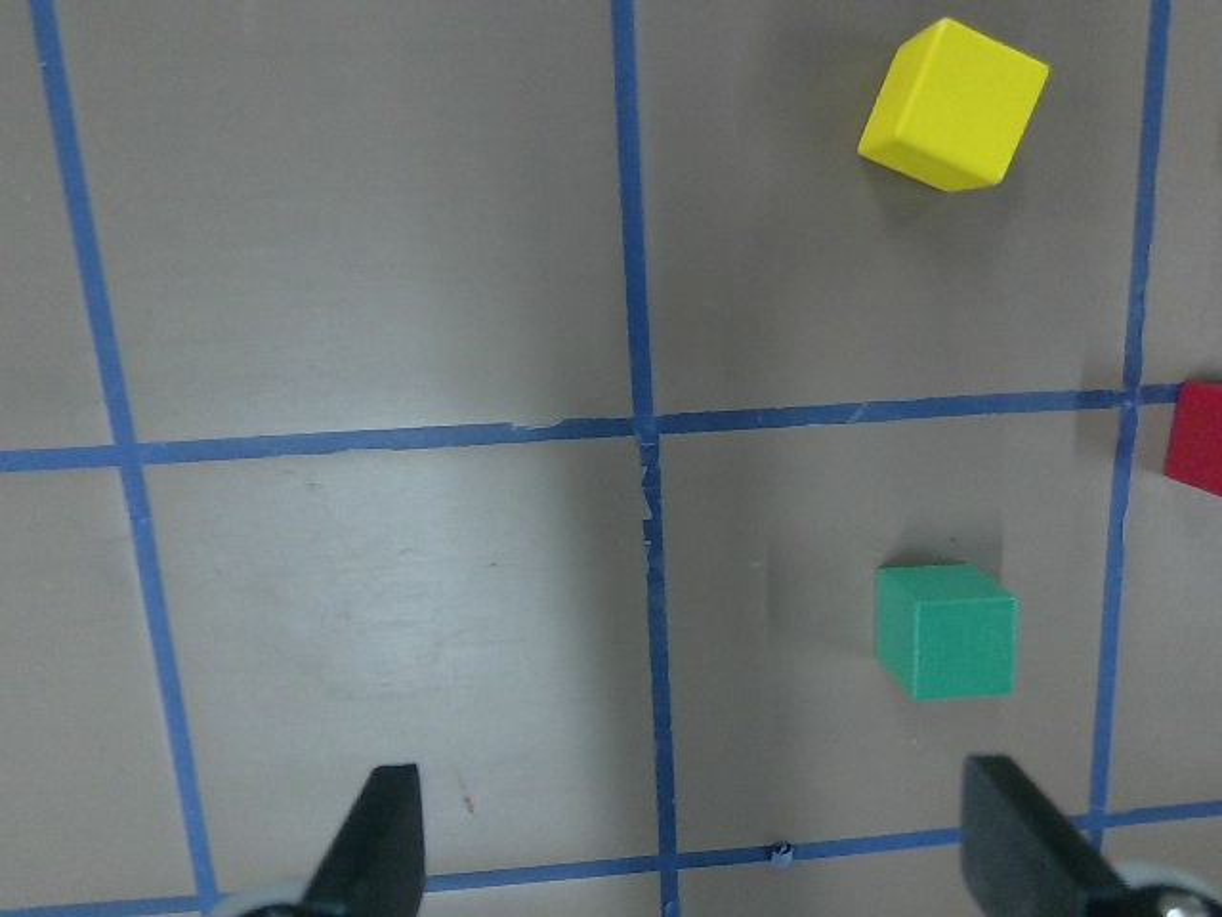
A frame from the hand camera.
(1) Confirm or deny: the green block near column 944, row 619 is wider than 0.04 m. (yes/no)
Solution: yes
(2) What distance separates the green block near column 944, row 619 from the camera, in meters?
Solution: 0.439 m
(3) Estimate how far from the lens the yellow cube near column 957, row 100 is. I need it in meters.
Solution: 0.395 m
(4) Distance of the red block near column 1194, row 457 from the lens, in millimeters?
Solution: 467 mm
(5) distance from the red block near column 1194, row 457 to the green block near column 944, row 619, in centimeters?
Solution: 16.7 cm
